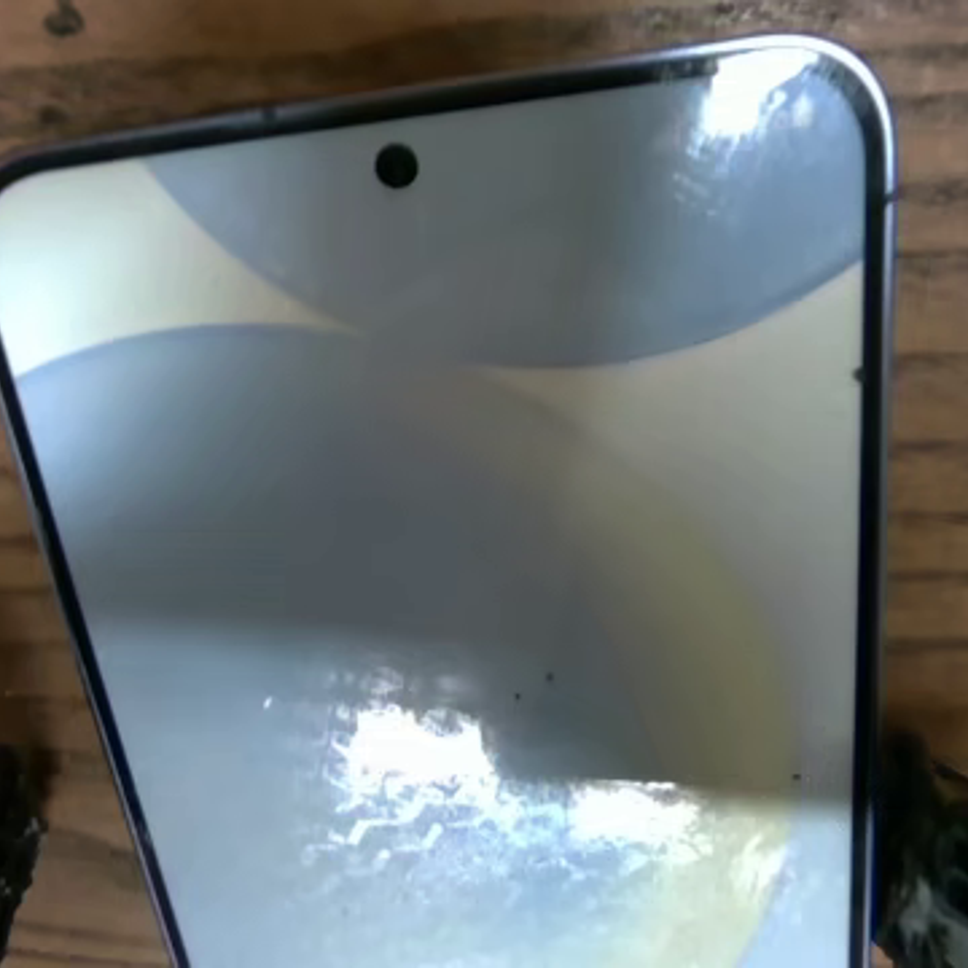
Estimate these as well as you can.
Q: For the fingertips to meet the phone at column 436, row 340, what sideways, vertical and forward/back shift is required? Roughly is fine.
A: Move 0cm to the left, 5cm up and 0cm back.
